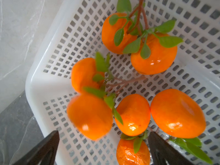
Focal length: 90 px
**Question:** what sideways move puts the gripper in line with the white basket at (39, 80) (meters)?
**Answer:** 0.116 meters to the left, more or less.

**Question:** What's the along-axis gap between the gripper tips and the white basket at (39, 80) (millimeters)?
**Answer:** 83 millimeters from the fingertips.

